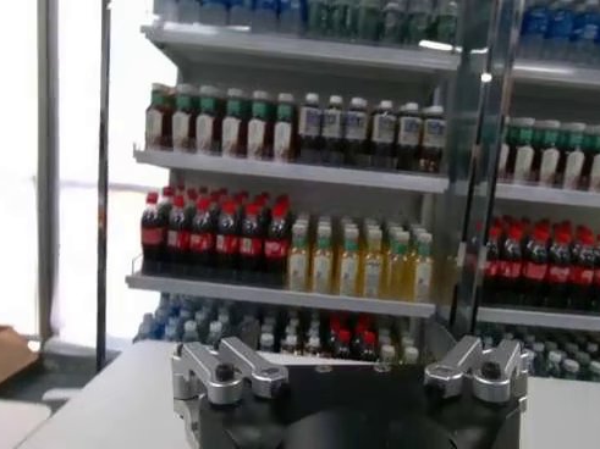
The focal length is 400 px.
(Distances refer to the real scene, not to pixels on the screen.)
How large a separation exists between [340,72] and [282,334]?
85.2 cm

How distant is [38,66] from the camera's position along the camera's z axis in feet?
5.676

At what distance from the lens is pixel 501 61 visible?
3.088ft

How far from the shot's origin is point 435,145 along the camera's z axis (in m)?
1.126

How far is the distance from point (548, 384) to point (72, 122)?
1915mm

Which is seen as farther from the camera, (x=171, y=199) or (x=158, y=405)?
(x=171, y=199)

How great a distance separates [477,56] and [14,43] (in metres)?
1.842

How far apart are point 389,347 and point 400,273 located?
22.1 cm

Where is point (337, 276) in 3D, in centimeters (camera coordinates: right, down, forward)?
(11.0, 14.8, 114.9)

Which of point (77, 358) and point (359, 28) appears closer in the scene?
point (359, 28)

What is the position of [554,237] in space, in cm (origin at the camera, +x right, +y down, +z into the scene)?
(75.2, 3.8, 114.7)

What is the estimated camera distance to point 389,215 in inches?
55.83

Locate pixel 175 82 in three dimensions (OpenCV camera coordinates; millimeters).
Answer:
(-490, -561, 1623)

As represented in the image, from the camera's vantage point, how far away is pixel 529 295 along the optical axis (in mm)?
1133

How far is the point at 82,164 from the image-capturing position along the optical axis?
1.784 meters

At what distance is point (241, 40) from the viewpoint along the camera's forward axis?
1120mm

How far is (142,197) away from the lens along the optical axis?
1.659 metres

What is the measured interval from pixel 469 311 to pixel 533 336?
407 millimetres

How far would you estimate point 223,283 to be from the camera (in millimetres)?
1137

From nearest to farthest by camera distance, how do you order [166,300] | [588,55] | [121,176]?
1. [588,55]
2. [166,300]
3. [121,176]

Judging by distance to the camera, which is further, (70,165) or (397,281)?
(70,165)

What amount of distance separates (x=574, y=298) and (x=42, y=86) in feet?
6.990

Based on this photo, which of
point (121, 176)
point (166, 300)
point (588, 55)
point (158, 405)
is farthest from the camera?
point (121, 176)
